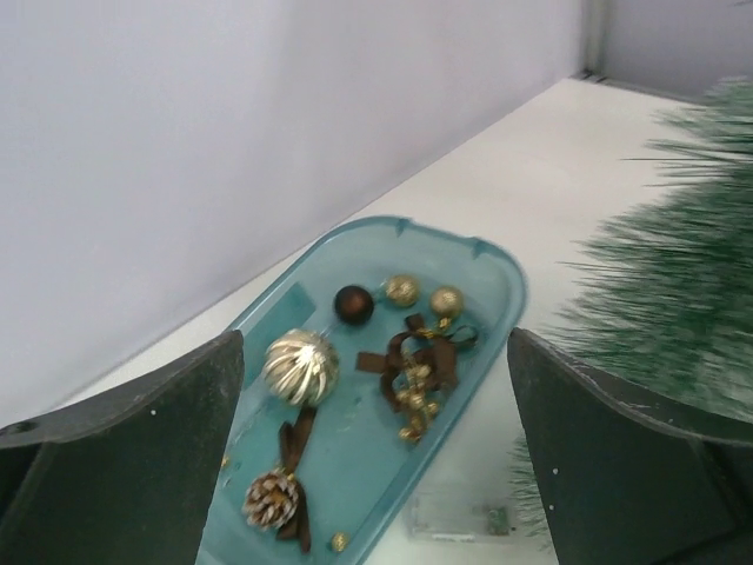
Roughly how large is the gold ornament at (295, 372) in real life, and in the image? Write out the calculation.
Real size: about 7.0 cm
Endpoints: (275, 394), (327, 341)
Size in the image = sqrt((327 - 275)^2 + (394 - 341)^2) = 74 px
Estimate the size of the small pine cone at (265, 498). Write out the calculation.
Real size: about 4.3 cm
Endpoints: (247, 492), (295, 509)
Size in the image = sqrt((295 - 247)^2 + (509 - 492)^2) = 51 px
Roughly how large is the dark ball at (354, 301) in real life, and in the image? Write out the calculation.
Real size: about 4.5 cm
Endpoints: (354, 285), (354, 325)
Size in the image = 325 - 285 = 40 px
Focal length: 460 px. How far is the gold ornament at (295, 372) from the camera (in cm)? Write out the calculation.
Distance from the camera = focal length * real size / size in the image = 460 * 7.0 / 74 = 43.5 cm
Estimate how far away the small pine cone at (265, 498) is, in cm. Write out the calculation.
Distance from the camera = focal length * real size / size in the image = 460 * 4.3 / 51 = 38.8 cm
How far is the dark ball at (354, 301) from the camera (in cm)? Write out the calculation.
Distance from the camera = focal length * real size / size in the image = 460 * 4.5 / 40 = 51.8 cm
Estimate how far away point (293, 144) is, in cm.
60.2
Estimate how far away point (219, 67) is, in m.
0.505
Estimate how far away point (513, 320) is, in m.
0.393
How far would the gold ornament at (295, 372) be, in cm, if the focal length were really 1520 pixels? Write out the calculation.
Distance from the camera = focal length * real size / size in the image = 1520 * 7.0 / 74 = 143.8 cm
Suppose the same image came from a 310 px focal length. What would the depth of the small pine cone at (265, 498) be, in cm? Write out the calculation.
Distance from the camera = focal length * real size / size in the image = 310 * 4.3 / 51 = 26.1 cm
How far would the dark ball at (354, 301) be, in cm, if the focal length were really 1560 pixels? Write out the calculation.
Distance from the camera = focal length * real size / size in the image = 1560 * 4.5 / 40 = 175.5 cm
